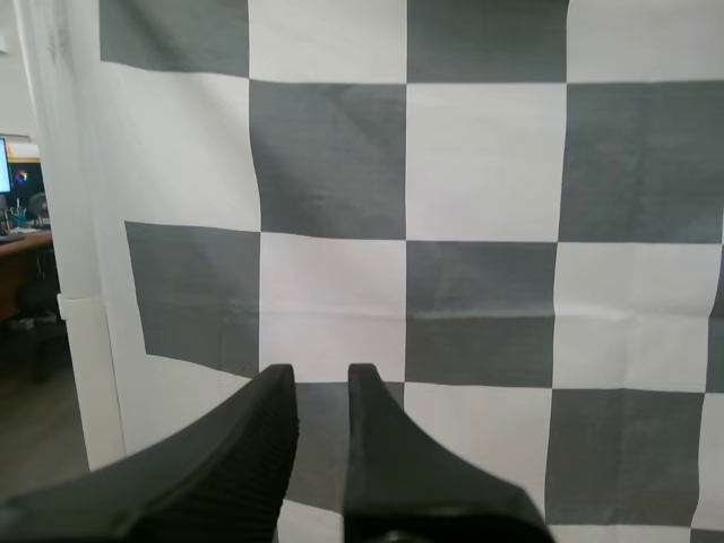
- What's the depth of point (432,412) in this frame? Tell me briefly.
- Looks like 48.0 cm.
- Point (537,36) — depth? Answer in a sentence.
- It's about 41.8 cm away.
- Point (195,208) is how far from point (277,212)? Tell me briefly.
- Around 8.5 cm.
- Need depth of point (525,259) from the camera. Answer in a sentence.
- Its depth is about 45.4 cm.
- Distance of point (277,212) from the lens? Tell me briefly.
- Maybe 44.9 cm.
- Has point (195,208) got more than 90 cm of space between it and the camera? True or false?
- false
